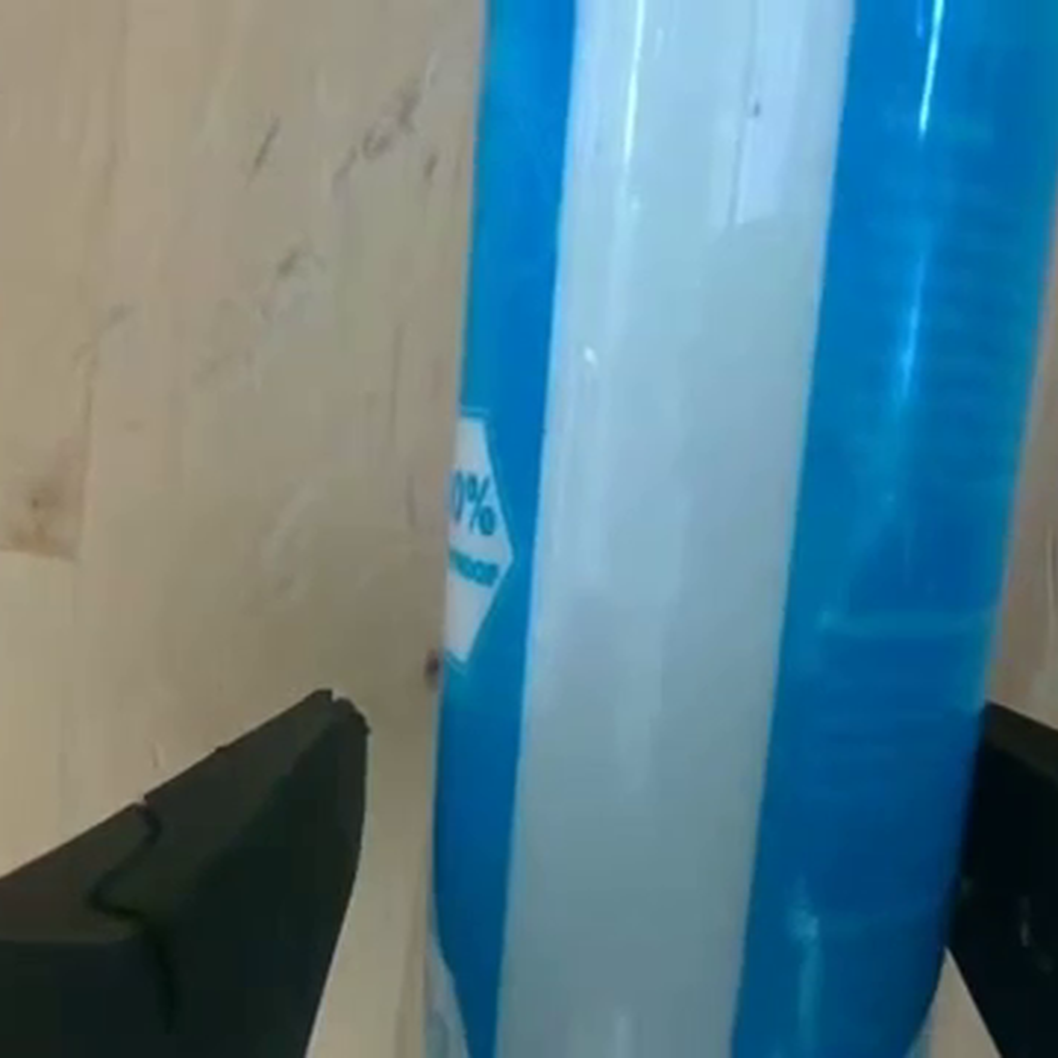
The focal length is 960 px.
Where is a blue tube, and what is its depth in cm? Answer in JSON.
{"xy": [753, 527], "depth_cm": 7.0}
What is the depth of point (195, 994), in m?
0.06
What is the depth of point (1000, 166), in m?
0.07
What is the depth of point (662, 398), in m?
0.07
